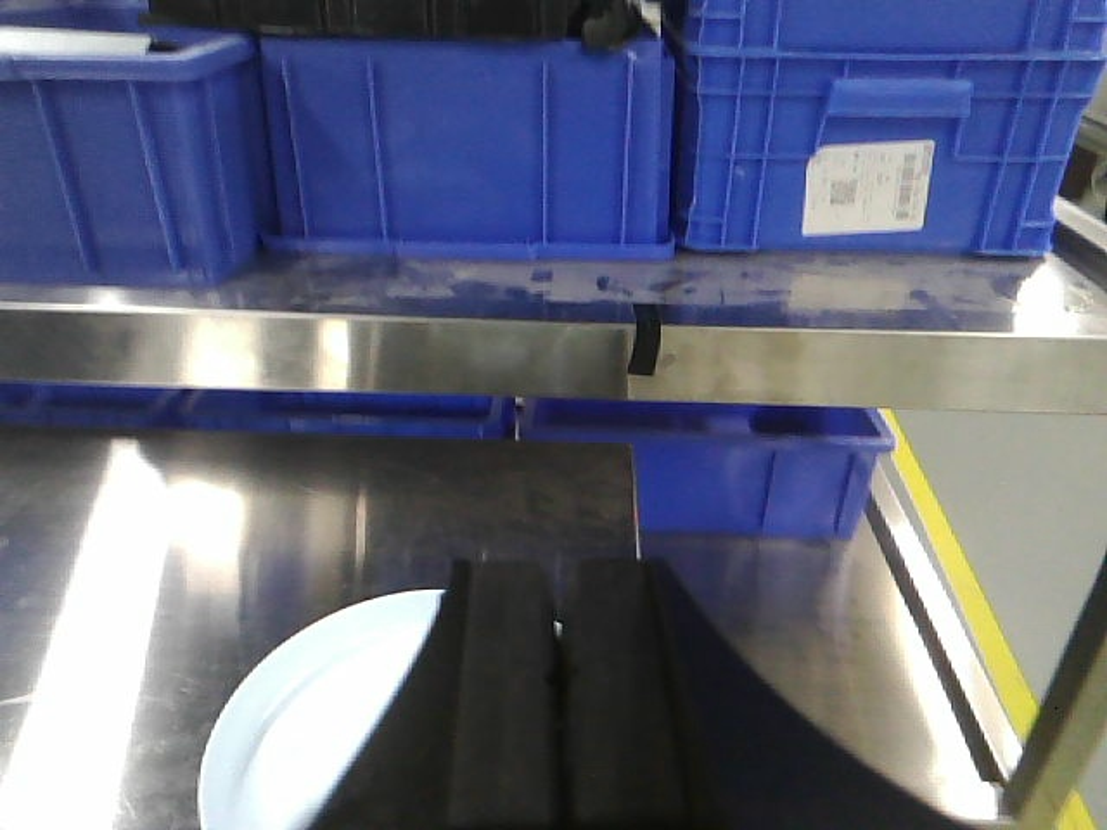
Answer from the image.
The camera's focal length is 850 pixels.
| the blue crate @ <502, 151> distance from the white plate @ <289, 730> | 461 millimeters. |
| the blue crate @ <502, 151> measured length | 325 millimeters. |
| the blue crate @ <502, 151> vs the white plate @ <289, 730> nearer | The white plate. |
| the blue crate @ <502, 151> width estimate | 166 millimeters. |
